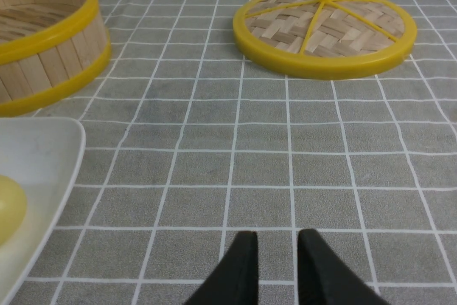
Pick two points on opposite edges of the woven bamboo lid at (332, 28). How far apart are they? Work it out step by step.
Actual size ≈ 18.7 cm
Edges: (247, 28), (404, 28)
Size in the image = 404 - 247 = 157 px
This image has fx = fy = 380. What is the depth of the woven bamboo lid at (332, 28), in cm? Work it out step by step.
Depth = focal length * actual size / size in the image = 380 * 18.7 / 157 = 45.3 cm
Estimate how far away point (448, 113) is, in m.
0.370
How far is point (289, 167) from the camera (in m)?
0.318
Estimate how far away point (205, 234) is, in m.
0.268
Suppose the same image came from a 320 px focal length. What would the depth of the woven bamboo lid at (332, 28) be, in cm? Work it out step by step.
Depth = focal length * actual size / size in the image = 320 * 18.7 / 157 = 38.1 cm
